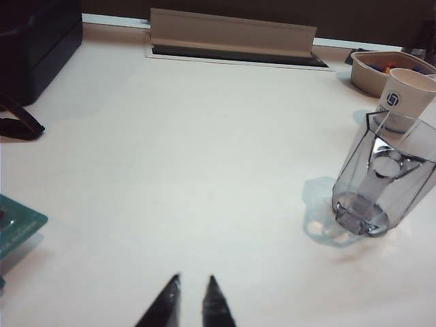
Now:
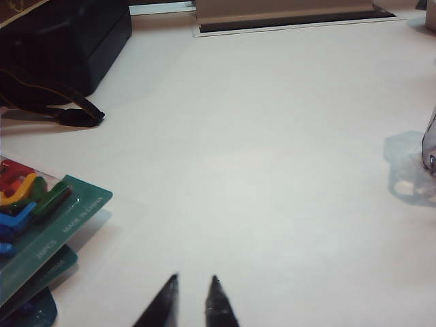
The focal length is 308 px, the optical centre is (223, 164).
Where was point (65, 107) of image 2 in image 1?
[2, 116]
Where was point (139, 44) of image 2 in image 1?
[88, 55]
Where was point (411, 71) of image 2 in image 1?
[334, 121]
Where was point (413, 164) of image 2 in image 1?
[325, 207]
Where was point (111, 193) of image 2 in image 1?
[46, 218]
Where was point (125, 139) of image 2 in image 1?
[65, 157]
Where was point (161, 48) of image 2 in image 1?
[111, 63]
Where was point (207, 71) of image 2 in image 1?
[156, 95]
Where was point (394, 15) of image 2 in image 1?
[327, 65]
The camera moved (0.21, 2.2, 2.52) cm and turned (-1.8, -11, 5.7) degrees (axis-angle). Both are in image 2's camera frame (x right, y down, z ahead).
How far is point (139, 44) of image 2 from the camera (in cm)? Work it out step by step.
Same point in image 1: (88, 55)
Lens distortion: small
Without the rotation = (88, 55) rotated by (1.8, 11, -5.7) degrees = (143, 62)
Shift in y = 62 - 44 = 18 px
Pixels from centre = 62 - 164 = -102 px
Depth = (focal length * move down - pixels from centre * move ahead) / shift = (308 * 2.2 - (-102) * 2.52) / 18 = (677.6 - (-257.04)) / 18 = 934.64 / 18 = 51.9 cm
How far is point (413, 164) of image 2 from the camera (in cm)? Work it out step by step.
Same point in image 1: (325, 207)
Lens distortion: small
Without the rotation = (325, 207) rotated by (1.8, 11, -5.7) degrees = (399, 186)
Shift in y = 186 - 164 = 22 px
Pixels from centre = 186 - 164 = 22 px
Depth = (focal length * move down - pixels from centre * move ahead) / shift = (308 * 2.2 - 22 * 2.52) / 22 = (677.6 - 55.44) / 22 = 622.16 / 22 = 28.3 cm
